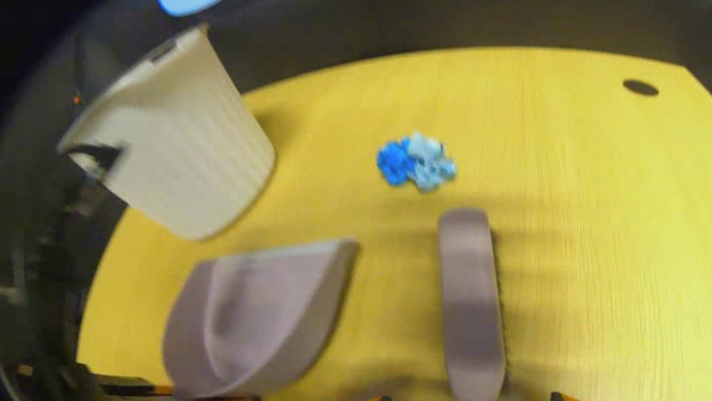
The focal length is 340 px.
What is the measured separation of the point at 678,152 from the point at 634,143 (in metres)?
0.05

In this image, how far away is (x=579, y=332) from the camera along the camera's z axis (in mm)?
147

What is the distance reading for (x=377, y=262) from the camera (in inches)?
9.67

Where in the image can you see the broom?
(470,306)

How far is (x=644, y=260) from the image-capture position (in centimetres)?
15.7

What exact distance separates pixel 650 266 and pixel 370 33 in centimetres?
53.3

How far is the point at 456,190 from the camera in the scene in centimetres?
26.4

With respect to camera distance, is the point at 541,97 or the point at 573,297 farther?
the point at 541,97

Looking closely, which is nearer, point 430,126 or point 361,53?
point 430,126

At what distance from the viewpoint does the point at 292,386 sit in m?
0.20

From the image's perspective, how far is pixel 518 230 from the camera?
0.21 m

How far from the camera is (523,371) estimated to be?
14.7 cm

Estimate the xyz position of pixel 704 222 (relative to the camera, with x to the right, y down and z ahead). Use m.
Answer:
(0.265, -0.002, 0.150)

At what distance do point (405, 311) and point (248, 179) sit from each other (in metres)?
0.24

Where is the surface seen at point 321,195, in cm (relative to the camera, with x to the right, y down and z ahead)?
(-3.4, -0.7, 32.9)

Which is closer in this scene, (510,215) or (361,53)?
(510,215)

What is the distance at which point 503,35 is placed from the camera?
1.368 ft

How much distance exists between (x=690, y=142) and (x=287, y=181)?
0.44 metres
